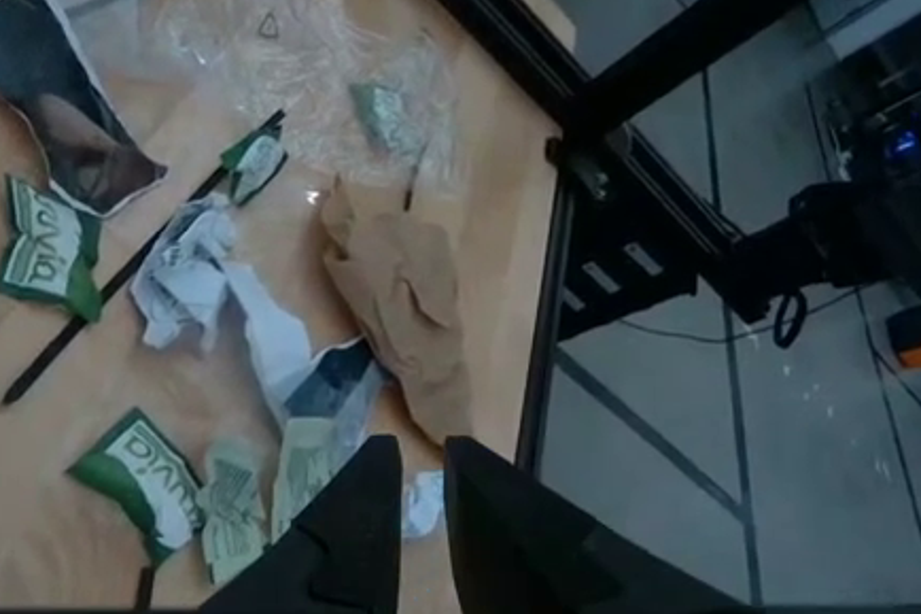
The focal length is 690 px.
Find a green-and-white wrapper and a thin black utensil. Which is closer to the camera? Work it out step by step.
Green-and-white wrapper: at (49, 258), depth ≈ 24.8 cm
Thin black utensil: at (130, 268), depth ≈ 27.3 cm
Depths: 24.8 < 27.3
Closer to the camera: green-and-white wrapper
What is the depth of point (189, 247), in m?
0.276
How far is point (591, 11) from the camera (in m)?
2.651
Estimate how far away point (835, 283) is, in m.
0.623
